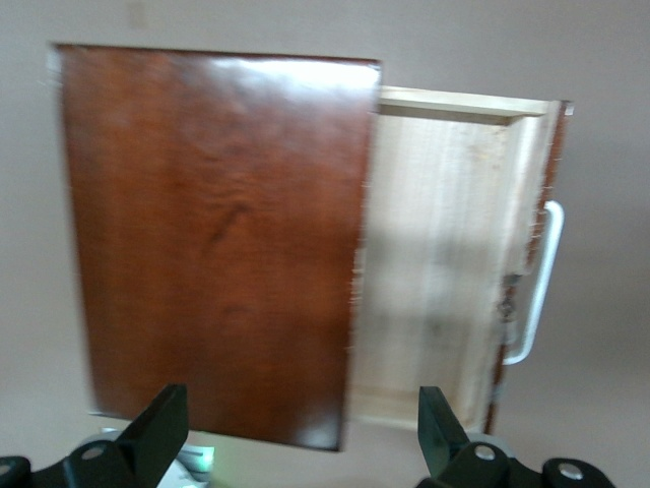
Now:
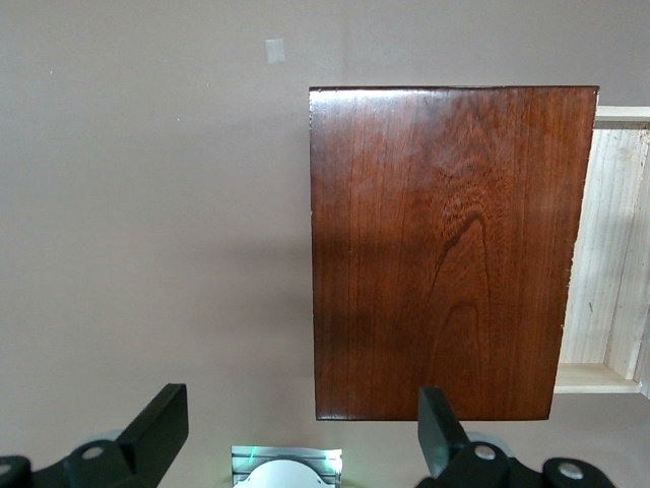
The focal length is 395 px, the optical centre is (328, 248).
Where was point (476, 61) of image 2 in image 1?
[350, 37]
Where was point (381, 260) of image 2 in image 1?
[143, 248]
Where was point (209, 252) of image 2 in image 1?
hidden
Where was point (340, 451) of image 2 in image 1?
[213, 450]
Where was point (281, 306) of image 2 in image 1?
hidden
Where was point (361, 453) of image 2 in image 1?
[230, 455]
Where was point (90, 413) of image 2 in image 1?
out of view
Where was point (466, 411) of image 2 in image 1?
[248, 429]
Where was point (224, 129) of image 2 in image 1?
hidden
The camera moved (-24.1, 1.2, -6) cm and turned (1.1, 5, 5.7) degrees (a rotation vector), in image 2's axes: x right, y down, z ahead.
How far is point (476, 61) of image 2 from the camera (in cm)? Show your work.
In image 1: (350, 37)
Lens distortion: small
With the camera's turn undone = (350, 37) rotated by (-1.1, -5, -5.7) degrees = (295, 47)
Shift in x = 295 - 476 = -181 px
Pixels from centre = 295 - 328 = -33 px
Depth = (focal length * move right - pixels from centre * move ahead) / shift = (395 * (-24.1) - (-33) * (-6)) / (-181) = (-9519.5 - 198) / (-181) = -9717.5 / (-181) = 53.7 cm
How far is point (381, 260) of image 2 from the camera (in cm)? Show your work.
In image 1: (143, 248)
Lens distortion: small
With the camera's turn undone = (143, 248) rotated by (-1.1, -5, -5.7) degrees = (100, 277)
Shift in x = 100 - 381 = -281 px
Pixels from centre = 100 - 328 = -228 px
Depth = (focal length * move right - pixels from centre * move ahead) / shift = (395 * (-24.1) - (-228) * (-6)) / (-281) = (-9519.5 - 1368) / (-281) = -10887.5 / (-281) = 38.7 cm
